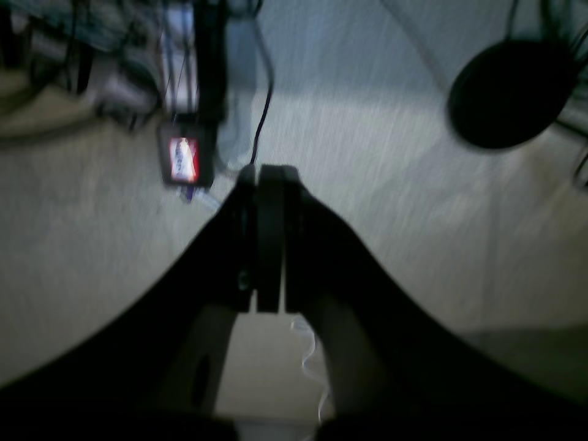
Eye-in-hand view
how much farther the spot at (307, 358) is than the spot at (463, 70)	29.6 centimeters
more distant of the spot at (427, 40) / the spot at (496, 346)	the spot at (496, 346)
3D dist the spot at (547, 360) to the spot at (516, 234)	51.6 centimeters
camera-nearest of the spot at (516, 234) and the spot at (547, 360)	the spot at (516, 234)
